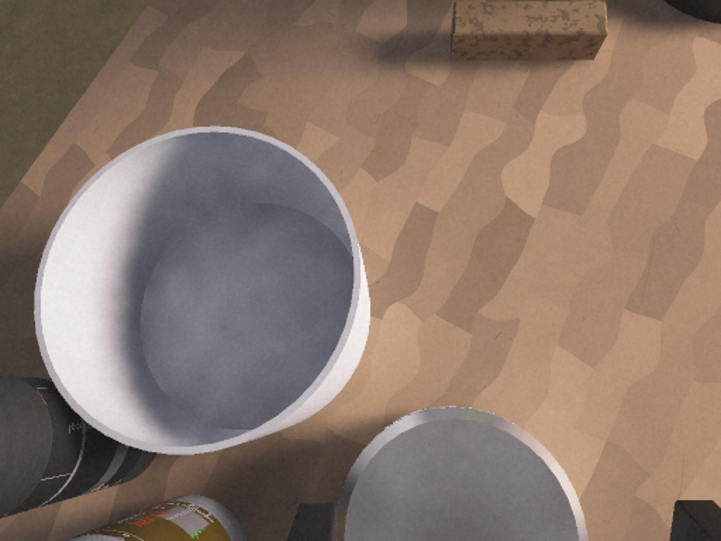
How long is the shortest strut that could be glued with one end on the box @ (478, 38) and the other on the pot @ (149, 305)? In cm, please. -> around 10 centimetres
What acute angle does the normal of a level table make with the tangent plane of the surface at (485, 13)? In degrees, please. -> around 90°
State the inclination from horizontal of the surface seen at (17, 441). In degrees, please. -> around 73°
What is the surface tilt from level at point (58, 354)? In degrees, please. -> around 89°
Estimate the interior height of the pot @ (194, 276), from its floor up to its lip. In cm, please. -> around 6 centimetres
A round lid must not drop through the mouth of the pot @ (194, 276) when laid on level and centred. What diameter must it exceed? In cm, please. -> around 10 centimetres
